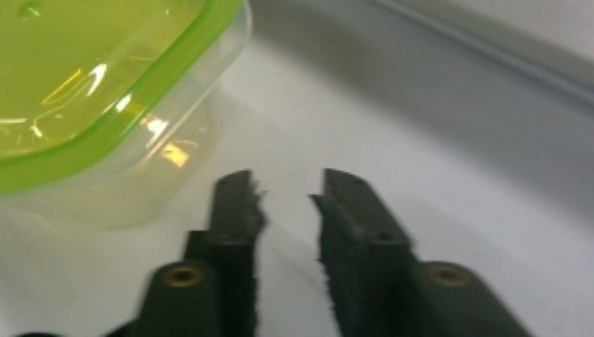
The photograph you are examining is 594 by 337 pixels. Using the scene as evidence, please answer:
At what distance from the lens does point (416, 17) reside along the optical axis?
6.86 inches

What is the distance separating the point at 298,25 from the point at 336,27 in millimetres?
15

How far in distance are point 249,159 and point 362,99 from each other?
0.046m

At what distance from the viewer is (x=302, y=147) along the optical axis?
153 millimetres

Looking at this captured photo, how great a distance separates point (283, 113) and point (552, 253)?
0.309 feet

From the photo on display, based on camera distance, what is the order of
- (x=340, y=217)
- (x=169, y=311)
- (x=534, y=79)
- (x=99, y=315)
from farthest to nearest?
(x=534, y=79) > (x=99, y=315) > (x=340, y=217) > (x=169, y=311)

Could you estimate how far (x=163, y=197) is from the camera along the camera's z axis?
0.478ft

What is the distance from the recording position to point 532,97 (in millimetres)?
159

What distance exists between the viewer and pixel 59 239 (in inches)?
5.50

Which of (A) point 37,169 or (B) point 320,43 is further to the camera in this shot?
(B) point 320,43

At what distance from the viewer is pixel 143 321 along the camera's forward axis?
0.059 m

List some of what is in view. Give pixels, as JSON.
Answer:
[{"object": "tub", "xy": [41, 71]}]

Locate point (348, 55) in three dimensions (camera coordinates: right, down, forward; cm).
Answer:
(1.9, -4.3, 17.2)

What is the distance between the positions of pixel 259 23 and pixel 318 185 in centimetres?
7.8

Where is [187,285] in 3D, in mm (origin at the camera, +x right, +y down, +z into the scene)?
(-17, 19, 67)

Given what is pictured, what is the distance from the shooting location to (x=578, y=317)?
4.91 inches

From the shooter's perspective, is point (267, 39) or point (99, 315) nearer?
point (99, 315)

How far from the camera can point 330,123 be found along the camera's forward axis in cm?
15.7
